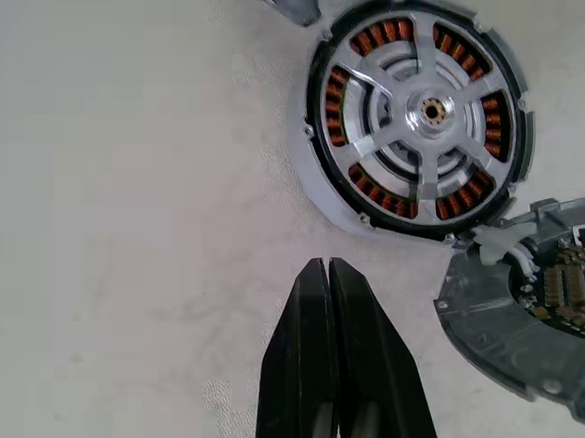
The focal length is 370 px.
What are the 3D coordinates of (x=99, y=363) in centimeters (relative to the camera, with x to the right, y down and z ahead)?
(-6.9, 5.2, 12.9)

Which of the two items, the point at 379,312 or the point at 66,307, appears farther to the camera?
the point at 66,307

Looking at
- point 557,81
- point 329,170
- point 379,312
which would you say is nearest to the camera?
point 379,312

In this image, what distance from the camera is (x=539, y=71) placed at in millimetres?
193

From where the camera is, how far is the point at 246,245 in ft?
0.46

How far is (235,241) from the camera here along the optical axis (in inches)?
5.53

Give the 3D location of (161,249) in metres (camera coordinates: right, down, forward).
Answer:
(-0.048, 0.011, 0.135)

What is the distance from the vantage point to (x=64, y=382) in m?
0.13

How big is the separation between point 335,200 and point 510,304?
2.54 inches

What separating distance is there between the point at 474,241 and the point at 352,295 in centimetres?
7.4

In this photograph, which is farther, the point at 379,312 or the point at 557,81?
the point at 557,81

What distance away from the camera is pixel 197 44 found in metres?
0.14

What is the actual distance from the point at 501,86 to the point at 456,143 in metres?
0.03

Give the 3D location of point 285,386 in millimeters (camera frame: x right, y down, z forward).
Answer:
(-1, 28, 62)

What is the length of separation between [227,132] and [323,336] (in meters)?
0.10

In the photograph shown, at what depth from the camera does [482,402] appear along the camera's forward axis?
16.2 centimetres

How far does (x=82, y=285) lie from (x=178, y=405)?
5.6cm

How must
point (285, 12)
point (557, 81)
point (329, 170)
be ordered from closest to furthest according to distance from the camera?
point (329, 170) < point (285, 12) < point (557, 81)

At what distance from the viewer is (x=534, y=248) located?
125mm

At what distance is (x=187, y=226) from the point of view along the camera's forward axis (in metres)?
0.14

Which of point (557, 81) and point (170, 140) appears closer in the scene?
point (170, 140)

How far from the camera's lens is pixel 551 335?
105mm

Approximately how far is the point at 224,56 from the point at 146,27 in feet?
0.10
